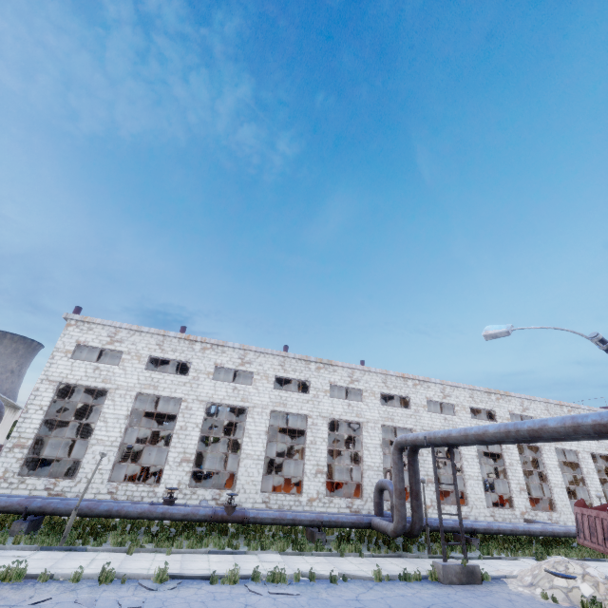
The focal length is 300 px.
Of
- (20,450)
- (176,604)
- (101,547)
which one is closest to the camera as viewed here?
(176,604)

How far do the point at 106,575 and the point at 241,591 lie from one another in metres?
3.97

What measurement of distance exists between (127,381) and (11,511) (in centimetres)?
816

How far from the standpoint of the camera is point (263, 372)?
2308 cm

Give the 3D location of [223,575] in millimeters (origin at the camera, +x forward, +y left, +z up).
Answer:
(9984, 2636, -8908)

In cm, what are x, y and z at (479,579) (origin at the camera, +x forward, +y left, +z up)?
(1177, -678, -1068)

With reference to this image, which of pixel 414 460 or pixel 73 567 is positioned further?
pixel 414 460

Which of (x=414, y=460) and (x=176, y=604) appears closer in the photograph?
(x=176, y=604)

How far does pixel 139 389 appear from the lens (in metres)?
20.1

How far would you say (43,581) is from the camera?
28.1 feet

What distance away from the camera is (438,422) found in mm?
25750

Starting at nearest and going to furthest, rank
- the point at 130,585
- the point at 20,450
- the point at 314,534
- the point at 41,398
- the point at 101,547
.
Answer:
the point at 130,585 → the point at 101,547 → the point at 314,534 → the point at 20,450 → the point at 41,398

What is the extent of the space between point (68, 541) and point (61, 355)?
1178 centimetres

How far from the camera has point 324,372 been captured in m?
24.6

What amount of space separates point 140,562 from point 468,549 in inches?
662

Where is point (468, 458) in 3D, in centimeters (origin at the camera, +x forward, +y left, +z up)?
(2516, -1364, -1277)

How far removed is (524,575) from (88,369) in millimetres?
25162

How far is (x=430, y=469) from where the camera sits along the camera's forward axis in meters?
23.8

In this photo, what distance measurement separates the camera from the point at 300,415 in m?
22.8

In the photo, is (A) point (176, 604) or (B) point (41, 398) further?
(B) point (41, 398)

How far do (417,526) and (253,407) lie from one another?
12024 millimetres

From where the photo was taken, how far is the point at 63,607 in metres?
7.35

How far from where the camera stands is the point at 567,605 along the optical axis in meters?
10.2
